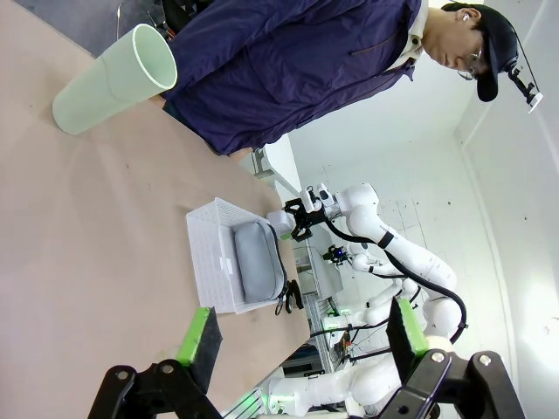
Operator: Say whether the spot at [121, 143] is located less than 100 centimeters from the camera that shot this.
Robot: yes
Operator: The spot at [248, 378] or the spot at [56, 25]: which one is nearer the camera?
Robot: the spot at [248, 378]
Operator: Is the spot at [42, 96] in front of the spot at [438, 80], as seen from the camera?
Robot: yes
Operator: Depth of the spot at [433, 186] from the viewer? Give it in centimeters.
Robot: 335.2 centimeters
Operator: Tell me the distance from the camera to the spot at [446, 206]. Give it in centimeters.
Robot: 326.4 centimeters
